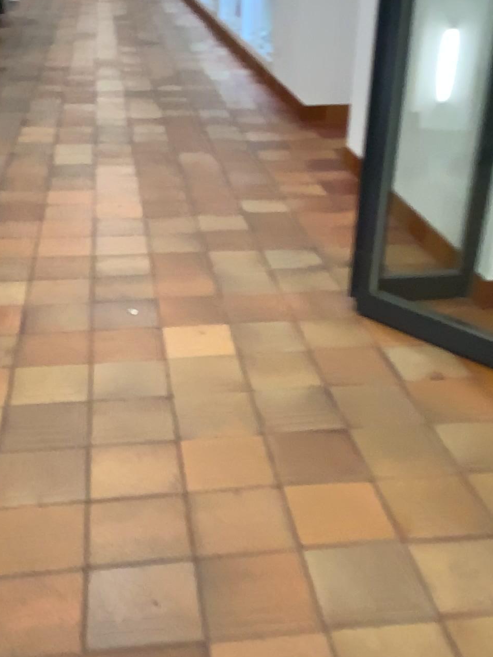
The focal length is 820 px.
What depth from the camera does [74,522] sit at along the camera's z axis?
2006mm

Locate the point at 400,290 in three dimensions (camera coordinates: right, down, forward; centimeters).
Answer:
(59, -14, 315)

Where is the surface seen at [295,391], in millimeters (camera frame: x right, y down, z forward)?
(157, 200, 2592)

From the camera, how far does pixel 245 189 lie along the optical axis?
4.51 m

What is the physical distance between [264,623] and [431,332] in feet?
4.77

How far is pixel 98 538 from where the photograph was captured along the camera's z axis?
1958 millimetres

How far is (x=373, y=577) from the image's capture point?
6.08 feet

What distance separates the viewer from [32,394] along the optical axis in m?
2.54

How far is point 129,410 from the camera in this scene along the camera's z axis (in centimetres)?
247

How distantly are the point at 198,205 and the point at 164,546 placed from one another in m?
2.59

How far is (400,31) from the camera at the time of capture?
2.76 metres

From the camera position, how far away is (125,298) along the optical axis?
3218mm

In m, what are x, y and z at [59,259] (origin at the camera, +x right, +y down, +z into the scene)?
(-0.82, -0.30, 3.58)

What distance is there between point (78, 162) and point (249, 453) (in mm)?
3096

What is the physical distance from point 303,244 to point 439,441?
165 cm

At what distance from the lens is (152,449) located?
2298 millimetres

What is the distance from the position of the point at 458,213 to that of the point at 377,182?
2.60 ft

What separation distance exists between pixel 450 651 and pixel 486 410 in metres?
0.99
